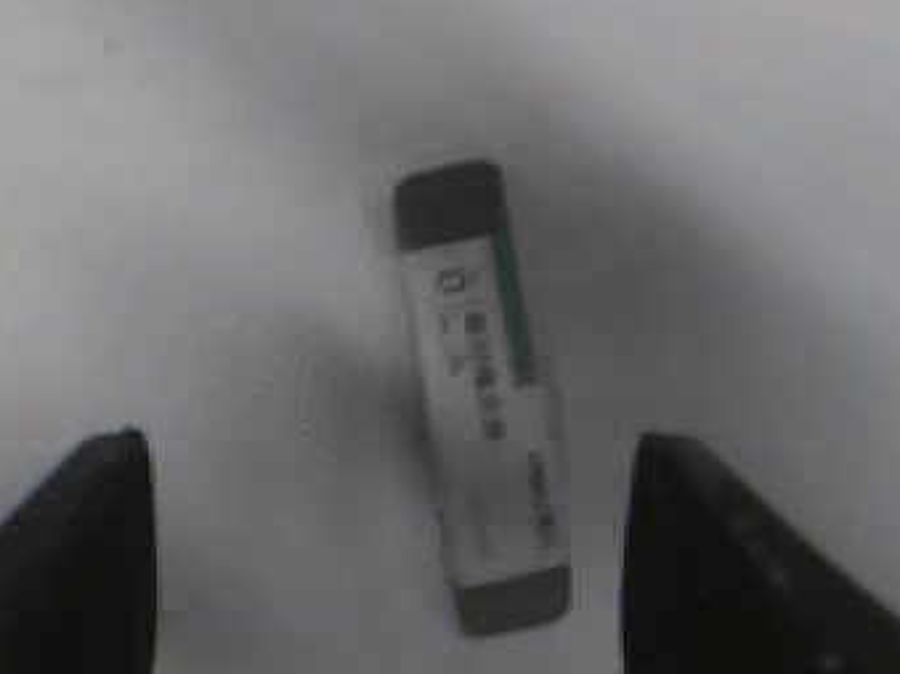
Input: Need the left-right offset of the eraser wrt the fingertips. Tell me briefly.
Output: About 0.014 metres right.
Input: Tell me the distance from the camera to the eraser. Tell me briefly.
Output: Somewhere near 0.175 metres.
